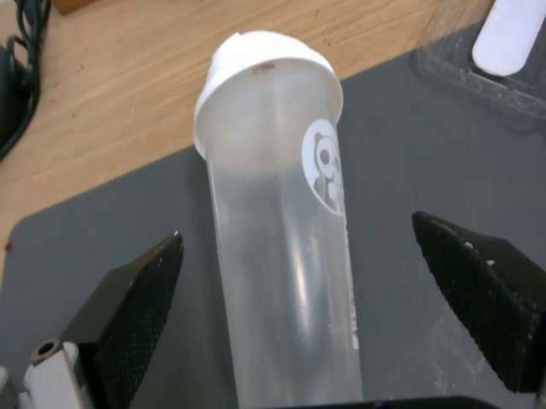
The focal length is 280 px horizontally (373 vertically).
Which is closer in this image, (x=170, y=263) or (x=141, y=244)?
(x=170, y=263)

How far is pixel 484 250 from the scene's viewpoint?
0.085m

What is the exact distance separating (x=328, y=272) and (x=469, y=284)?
0.212 feet

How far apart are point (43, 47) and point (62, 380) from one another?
42.7 cm

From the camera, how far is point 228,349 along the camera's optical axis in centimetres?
20.0

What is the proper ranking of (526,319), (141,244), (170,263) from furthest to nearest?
(141,244), (170,263), (526,319)

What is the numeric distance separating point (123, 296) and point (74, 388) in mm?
22

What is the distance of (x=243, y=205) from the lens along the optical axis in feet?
0.507

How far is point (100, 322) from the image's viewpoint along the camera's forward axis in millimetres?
73

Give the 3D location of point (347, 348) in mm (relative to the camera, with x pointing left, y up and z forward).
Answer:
(-38, -54, 141)

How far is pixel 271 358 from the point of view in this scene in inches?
5.42

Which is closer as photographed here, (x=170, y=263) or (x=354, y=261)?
(x=170, y=263)

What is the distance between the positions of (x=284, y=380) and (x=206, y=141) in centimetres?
11.4

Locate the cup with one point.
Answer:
(278, 226)

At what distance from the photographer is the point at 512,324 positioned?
0.072 m

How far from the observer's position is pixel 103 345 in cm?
6.9

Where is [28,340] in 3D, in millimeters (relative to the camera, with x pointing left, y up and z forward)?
(207, -84, 232)

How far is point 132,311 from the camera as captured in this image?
81mm
